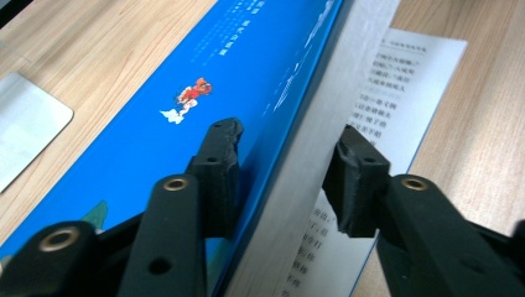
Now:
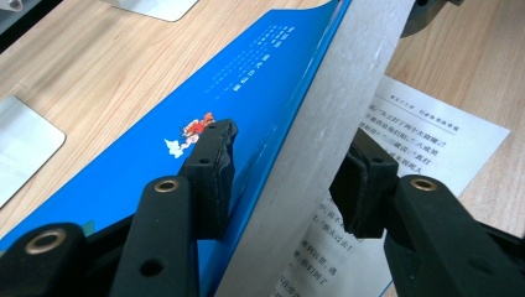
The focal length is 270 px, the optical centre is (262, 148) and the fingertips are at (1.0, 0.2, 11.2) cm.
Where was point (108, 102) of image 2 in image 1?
[116, 77]
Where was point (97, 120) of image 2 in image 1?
[105, 96]
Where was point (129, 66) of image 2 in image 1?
[137, 41]
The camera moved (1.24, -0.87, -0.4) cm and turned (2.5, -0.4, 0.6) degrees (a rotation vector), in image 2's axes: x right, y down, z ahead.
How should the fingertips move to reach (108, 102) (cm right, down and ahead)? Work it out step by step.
Match in image 1: (116, 77)
Lens distortion: small
With the camera's turn undone = (116, 77) rotated by (-2.5, 0.4, -0.6) degrees = (119, 91)
Parallax in x = 119 - 108 = 11 px
Pixels from centre = 119 - 262 = -143 px
Depth = (focal length * move right - pixels from centre * move ahead) / parallax = (270 * 1.24 - (-143) * (-0.4)) / 11 = (334.8 - 57.2) / 11 = 277.6 / 11 = 25.2 cm
Right of the camera: about -14.5 cm
Down from the camera: about -4.4 cm
Offset = (right, down, depth) - fingertips = (-14.5, -4.4, 25.2) - (1.0, 0.2, 11.2) = (-15.5, -4.6, 14.0) cm
Between the fingers? no
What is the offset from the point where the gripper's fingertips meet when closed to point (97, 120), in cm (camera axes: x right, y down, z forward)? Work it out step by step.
Match in image 1: (105, 96)
Lens distortion: small
With the camera's turn undone = (105, 96) rotated by (-2.5, 0.4, -0.6) degrees = (108, 110)
Parallax in x = 108 - 97 = 11 px
Pixels from centre = 108 - 262 = -154 px
Depth = (focal length * move right - pixels from centre * move ahead) / parallax = (270 * 1.24 - (-154) * (-0.4)) / 11 = (334.8 - 61.6) / 11 = 273.2 / 11 = 24.8 cm
Right of the camera: about -15.4 cm
Down from the camera: about -2.6 cm
Offset = (right, down, depth) - fingertips = (-15.4, -2.6, 24.8) - (1.0, 0.2, 11.2) = (-16.4, -2.8, 13.6) cm
Between the fingers? no
